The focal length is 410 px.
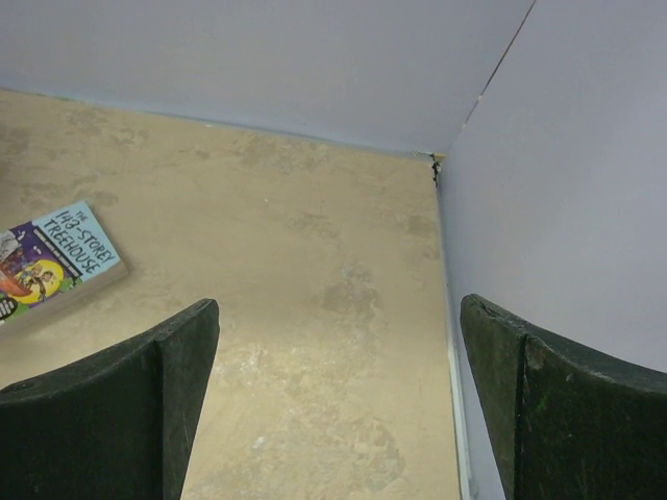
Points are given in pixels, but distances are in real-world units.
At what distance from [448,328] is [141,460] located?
550mm

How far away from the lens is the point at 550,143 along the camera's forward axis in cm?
47.7

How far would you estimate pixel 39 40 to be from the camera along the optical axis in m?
0.614

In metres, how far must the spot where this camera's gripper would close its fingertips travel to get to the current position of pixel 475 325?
0.049

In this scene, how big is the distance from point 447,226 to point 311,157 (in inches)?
10.40

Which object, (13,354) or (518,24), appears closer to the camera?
(13,354)

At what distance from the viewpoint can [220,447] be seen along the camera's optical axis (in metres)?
0.468

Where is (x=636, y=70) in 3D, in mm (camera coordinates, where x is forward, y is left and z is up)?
(370, -271, 169)

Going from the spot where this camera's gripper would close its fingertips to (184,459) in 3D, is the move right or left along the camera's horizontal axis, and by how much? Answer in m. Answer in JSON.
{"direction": "left", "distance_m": 0.044}

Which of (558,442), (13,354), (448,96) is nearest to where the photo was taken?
(558,442)

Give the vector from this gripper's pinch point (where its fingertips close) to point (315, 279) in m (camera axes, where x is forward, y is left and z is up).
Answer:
(0.449, 0.036, -0.019)

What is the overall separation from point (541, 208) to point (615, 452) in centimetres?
46.0

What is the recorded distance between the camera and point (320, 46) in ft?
2.026

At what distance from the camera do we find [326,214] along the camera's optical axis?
66.0 centimetres

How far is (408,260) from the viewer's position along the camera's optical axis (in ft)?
2.115

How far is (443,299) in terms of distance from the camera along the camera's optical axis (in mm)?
622

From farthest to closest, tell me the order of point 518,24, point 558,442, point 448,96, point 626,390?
point 448,96, point 518,24, point 558,442, point 626,390

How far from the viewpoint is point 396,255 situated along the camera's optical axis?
64.5cm

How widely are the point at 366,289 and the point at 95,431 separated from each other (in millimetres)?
537

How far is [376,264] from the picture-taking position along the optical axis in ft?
2.072

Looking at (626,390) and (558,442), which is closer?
(626,390)

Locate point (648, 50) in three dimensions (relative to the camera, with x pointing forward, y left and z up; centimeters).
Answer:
(36.0, -27.5, 18.3)

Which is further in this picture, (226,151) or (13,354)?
(226,151)

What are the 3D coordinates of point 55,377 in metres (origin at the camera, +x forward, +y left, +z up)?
(0.080, 0.056, -0.024)

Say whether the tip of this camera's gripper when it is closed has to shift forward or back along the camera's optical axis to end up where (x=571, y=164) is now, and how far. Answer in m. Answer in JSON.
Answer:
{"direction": "forward", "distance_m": 0.287}

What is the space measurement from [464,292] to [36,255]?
59.1 centimetres

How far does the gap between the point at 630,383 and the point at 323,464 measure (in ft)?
1.561
